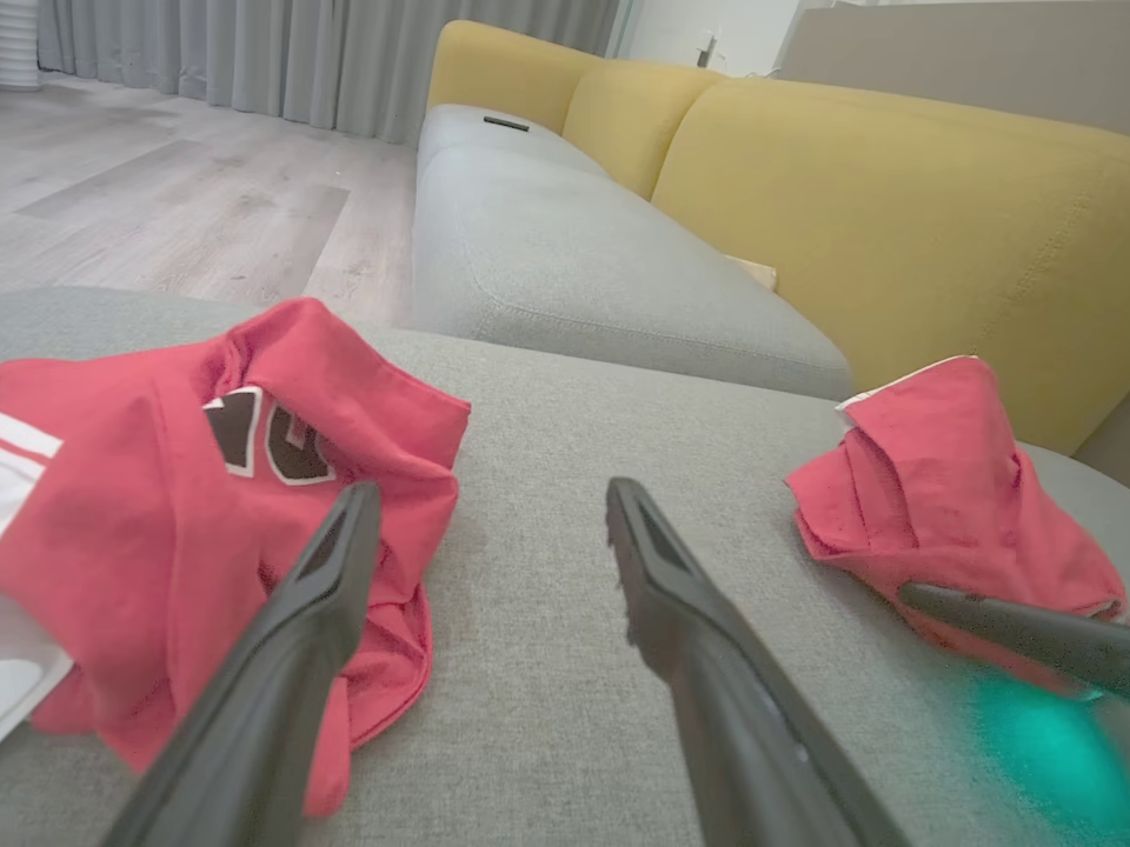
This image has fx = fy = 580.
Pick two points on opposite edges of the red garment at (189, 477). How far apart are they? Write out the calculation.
True span ≈ 11.8 cm
Edge pixels: (69, 654), (311, 300)
Span in pixels = sqrt((311 - 69)^2 + (654 - 300)^2) = 429 px
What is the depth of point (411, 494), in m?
0.20
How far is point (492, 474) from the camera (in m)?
0.29
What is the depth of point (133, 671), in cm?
12.8
